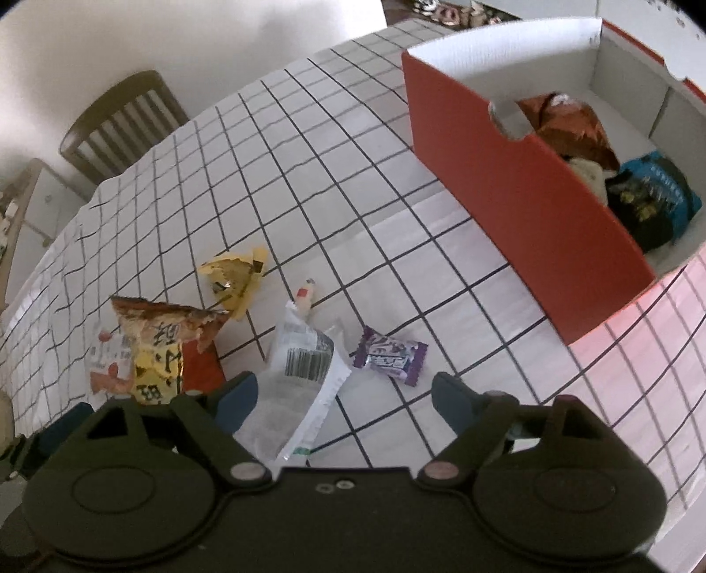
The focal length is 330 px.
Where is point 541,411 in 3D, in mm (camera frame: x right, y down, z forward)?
(54, 30, 75)

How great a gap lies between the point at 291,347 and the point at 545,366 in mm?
164

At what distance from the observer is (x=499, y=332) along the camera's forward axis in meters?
0.200

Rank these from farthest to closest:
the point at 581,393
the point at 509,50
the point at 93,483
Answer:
the point at 509,50 > the point at 581,393 > the point at 93,483

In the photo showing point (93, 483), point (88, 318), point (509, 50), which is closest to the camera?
point (93, 483)

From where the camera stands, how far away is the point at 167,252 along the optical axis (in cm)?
30.3

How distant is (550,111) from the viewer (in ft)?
0.658

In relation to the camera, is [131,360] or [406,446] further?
[131,360]

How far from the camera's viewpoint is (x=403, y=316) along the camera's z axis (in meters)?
0.221

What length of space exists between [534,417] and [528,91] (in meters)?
0.316

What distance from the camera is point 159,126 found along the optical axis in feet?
2.603

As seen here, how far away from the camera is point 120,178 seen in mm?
400

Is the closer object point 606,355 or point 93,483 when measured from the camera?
point 93,483

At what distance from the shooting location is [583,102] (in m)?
0.248

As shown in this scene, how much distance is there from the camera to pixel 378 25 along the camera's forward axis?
886mm

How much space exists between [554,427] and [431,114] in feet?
0.683

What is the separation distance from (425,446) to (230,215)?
261 millimetres

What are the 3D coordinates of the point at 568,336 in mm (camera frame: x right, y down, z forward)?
(143, 23, 176)

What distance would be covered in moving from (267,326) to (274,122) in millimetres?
248

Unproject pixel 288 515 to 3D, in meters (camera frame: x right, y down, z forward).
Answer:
(-0.010, 0.035, 0.045)

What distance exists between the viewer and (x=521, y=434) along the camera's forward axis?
0.243 feet

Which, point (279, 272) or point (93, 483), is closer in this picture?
point (93, 483)

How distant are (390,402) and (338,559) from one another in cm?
17.1
